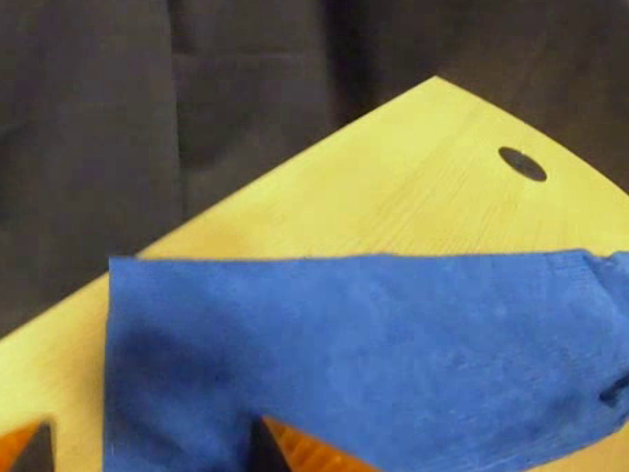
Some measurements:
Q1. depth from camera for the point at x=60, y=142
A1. 42.9 cm.

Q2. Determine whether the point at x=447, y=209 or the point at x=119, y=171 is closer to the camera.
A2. The point at x=447, y=209.

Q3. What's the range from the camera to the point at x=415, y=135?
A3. 34.0 cm.

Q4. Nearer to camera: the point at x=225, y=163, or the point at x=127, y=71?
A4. The point at x=127, y=71.

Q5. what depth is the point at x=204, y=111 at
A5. 56.1 cm.

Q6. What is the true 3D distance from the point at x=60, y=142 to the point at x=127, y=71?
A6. 12.8 cm.

